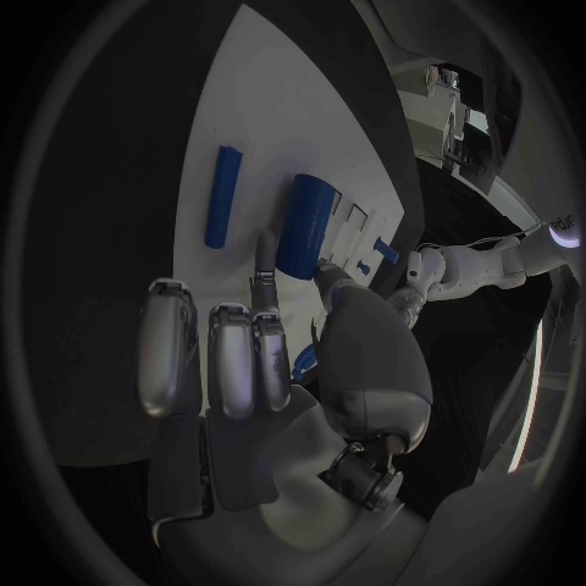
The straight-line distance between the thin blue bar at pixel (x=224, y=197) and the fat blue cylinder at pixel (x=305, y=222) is 0.054m.
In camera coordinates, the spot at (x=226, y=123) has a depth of 0.076m.
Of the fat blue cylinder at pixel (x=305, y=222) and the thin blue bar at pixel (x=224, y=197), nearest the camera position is the thin blue bar.
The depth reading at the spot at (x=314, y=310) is 0.251m.
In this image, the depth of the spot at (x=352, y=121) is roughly 0.124m.
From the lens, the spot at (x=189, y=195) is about 0.086m away.
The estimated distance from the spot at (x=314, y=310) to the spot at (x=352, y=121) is 0.205m.
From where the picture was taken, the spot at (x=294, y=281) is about 0.189m away.
